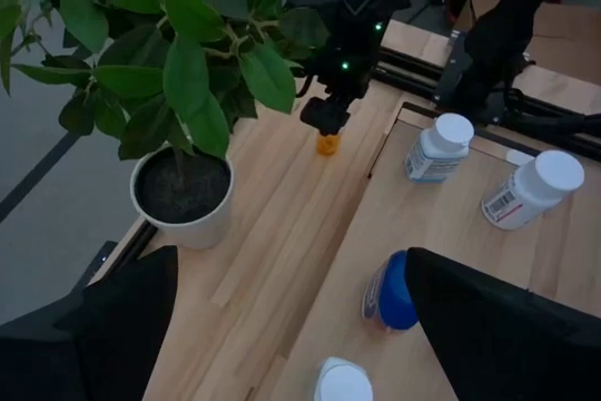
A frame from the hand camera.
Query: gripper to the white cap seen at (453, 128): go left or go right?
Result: Right.
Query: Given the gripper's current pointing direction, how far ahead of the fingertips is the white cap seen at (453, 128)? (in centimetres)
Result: Roughly 28.2 cm.
